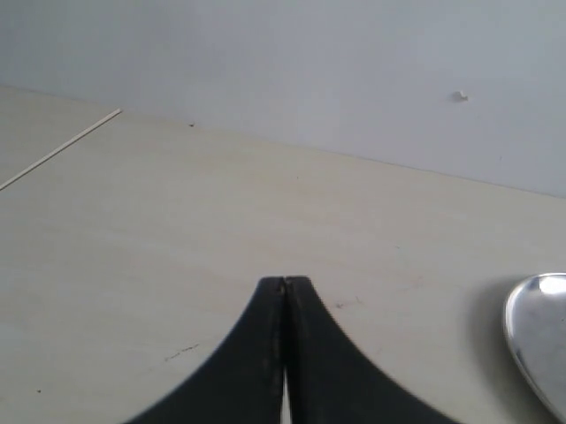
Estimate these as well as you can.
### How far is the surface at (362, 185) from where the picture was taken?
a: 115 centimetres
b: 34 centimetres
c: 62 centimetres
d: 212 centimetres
c

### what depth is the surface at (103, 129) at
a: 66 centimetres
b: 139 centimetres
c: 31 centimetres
a

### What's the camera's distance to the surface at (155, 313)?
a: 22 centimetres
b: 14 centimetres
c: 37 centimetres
c

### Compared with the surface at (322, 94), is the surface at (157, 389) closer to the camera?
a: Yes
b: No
a

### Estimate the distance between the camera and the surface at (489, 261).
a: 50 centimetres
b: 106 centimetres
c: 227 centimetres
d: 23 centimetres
a

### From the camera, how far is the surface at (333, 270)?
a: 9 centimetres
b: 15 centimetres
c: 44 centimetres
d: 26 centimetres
c

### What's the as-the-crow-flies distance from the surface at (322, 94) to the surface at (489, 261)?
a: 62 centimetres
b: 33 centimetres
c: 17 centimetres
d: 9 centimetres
b

